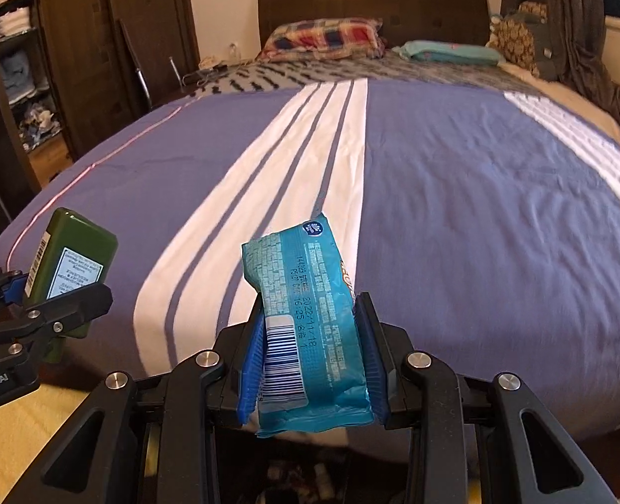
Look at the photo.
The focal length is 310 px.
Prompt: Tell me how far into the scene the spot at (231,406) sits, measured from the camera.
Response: Approximately 6cm.

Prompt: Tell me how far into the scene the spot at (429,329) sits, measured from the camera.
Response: Approximately 21cm.

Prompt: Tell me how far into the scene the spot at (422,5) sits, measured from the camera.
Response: Approximately 130cm.

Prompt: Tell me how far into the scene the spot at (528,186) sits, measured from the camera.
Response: Approximately 33cm.

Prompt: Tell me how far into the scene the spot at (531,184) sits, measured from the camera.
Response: Approximately 33cm.

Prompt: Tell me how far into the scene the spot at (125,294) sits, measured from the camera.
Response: Approximately 27cm.

